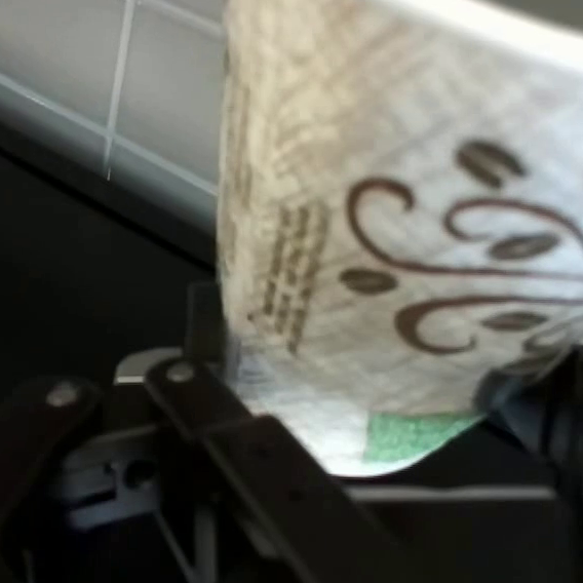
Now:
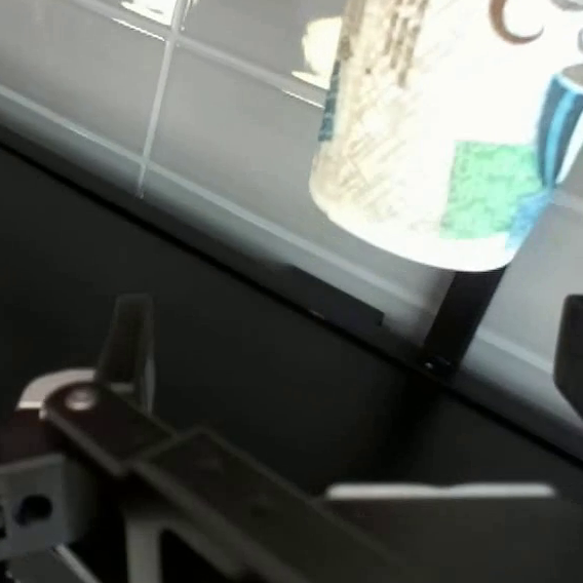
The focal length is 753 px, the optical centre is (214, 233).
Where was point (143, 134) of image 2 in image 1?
[106, 104]
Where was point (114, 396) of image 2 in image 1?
on the gripper
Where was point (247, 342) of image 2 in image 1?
hidden
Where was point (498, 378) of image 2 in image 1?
hidden
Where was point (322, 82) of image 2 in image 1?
hidden
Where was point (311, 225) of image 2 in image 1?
hidden
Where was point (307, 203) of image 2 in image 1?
hidden
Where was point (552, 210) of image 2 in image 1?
hidden
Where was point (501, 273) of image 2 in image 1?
hidden
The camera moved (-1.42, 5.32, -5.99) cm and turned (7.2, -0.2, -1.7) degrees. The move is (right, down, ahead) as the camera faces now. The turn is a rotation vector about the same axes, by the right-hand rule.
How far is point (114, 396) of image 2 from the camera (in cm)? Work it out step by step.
Same point in image 1: it moves with the camera, so can't triangulate
Estimated depth: about 11.7 cm
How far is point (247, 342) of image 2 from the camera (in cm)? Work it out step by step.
Same point in image 1: hidden, so can't triangulate
Estimated depth: about 45.1 cm
